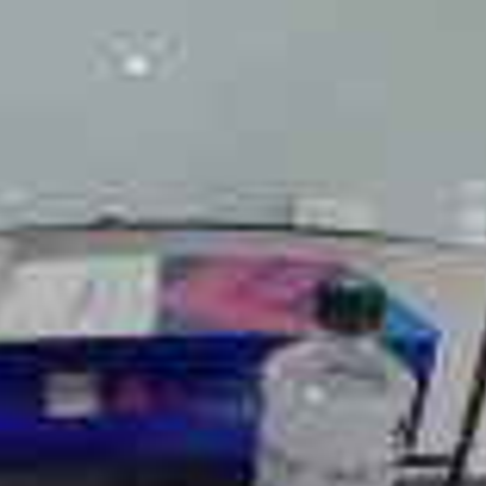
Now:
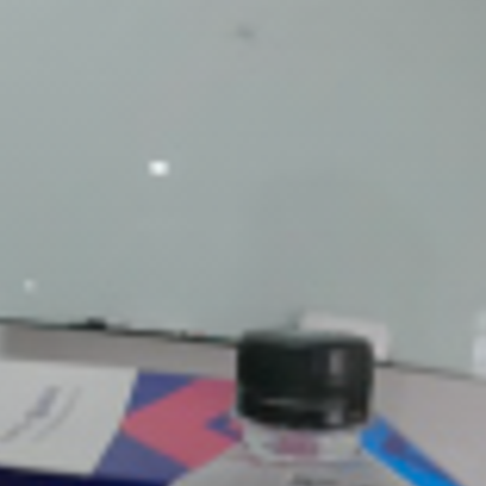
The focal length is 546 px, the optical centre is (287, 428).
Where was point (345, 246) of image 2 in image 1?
[330, 134]
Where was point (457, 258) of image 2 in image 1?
[433, 141]
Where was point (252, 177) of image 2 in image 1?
[241, 79]
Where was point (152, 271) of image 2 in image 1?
[156, 169]
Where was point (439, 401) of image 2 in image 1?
[425, 269]
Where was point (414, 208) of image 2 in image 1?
[391, 98]
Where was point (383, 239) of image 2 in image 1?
[364, 127]
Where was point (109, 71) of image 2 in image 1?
out of view
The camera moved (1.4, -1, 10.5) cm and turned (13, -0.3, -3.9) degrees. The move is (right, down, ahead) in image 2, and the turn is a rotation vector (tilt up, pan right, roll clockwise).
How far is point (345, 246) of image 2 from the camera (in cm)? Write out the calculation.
In image 1: (330, 134)
Lens distortion: too large to triangulate
Depth ~ 78.5 cm
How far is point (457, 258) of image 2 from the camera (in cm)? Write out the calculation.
In image 1: (433, 141)
Lens distortion: too large to triangulate
Depth ~ 81.4 cm
